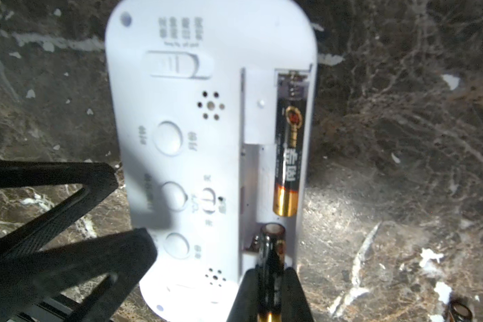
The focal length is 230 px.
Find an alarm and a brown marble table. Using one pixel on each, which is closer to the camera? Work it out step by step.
Alarm: at (192, 98), depth ≈ 7.9 cm
Brown marble table: at (437, 115), depth ≈ 10.8 cm
Comparison: 7.9 < 10.8
Closer: alarm
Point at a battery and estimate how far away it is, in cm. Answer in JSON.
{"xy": [271, 250], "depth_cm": 8.6}
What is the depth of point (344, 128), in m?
0.12
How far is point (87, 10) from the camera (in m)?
0.13
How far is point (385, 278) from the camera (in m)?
0.14
